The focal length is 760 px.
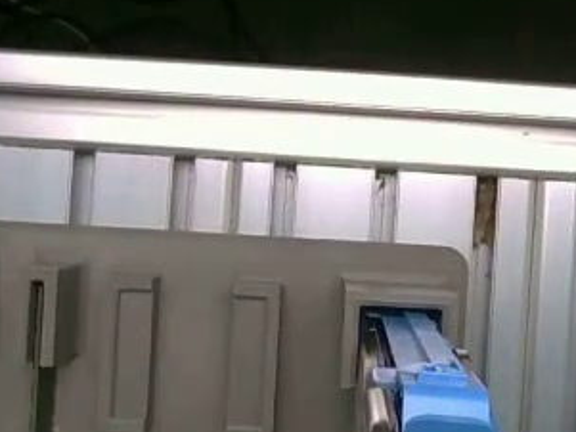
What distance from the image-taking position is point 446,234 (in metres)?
0.294

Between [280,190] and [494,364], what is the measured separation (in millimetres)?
109

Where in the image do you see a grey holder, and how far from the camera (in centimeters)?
[198,281], 29.3 centimeters

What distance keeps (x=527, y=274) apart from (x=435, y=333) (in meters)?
0.106

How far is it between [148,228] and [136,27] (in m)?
0.922

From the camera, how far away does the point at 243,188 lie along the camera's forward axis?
300mm

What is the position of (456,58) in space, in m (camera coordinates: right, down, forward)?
(0.252, -0.236, 1.111)

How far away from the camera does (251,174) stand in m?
0.300

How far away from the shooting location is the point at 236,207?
301mm

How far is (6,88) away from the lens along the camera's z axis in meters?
0.306

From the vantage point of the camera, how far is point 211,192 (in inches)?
11.84

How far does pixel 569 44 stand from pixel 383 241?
3.054 ft

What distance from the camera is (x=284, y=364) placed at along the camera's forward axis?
289 millimetres

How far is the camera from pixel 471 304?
296 mm

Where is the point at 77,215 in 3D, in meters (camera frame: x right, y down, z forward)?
(-0.082, -0.001, 0.306)

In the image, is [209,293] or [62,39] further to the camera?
[62,39]
